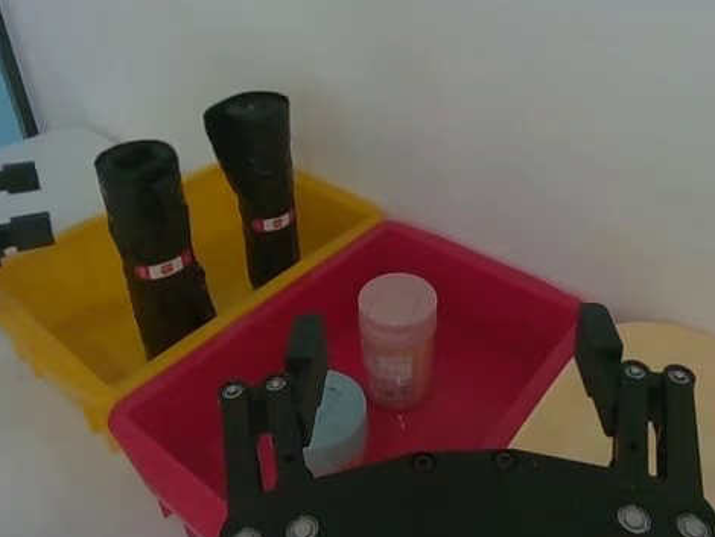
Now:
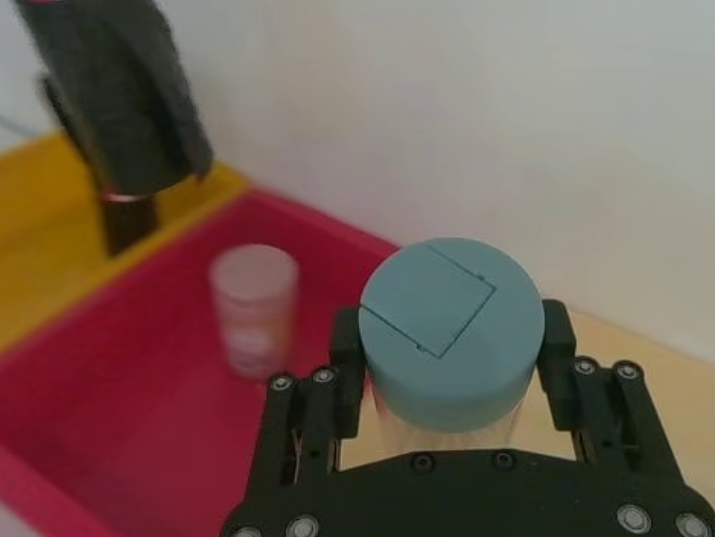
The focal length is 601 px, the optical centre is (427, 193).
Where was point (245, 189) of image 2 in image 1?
[381, 220]
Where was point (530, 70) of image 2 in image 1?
[685, 87]
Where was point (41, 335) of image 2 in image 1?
[204, 354]
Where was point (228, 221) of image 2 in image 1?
[368, 251]
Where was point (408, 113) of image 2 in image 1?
[550, 138]
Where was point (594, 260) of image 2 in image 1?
out of view
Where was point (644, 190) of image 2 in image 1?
out of view
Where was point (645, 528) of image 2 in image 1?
on the gripper
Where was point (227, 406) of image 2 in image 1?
[370, 435]
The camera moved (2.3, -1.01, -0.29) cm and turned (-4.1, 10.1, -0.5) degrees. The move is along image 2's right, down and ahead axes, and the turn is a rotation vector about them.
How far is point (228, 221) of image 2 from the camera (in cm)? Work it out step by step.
Match in image 1: (368, 251)
Lens distortion: small
Without the rotation = (368, 251) rotated by (4.1, -10.1, 0.5) degrees = (258, 208)
Shift in x = 258 - 228 = 30 px
Pixels from centre = 258 - 427 = -169 px
Depth = (focal length * move right - pixels from centre * move ahead) / shift = (601 * 2.3 - (-169) * (-0.29)) / 30 = (1382.3 - 49.01) / 30 = 1333.29 / 30 = 44.4 cm
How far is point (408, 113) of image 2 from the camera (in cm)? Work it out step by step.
Match in image 1: (550, 138)
Lens distortion: small
Without the rotation = (550, 138) rotated by (4.1, -10.1, 0.5) degrees = (444, 96)
Shift in x = 444 - 408 = 36 px
Pixels from centre = 444 - 427 = 17 px
Depth = (focal length * move right - pixels from centre * move ahead) / shift = (601 * 2.3 - 17 * (-0.29)) / 36 = (1382.3 - (-4.93)) / 36 = 1387.23 / 36 = 38.5 cm
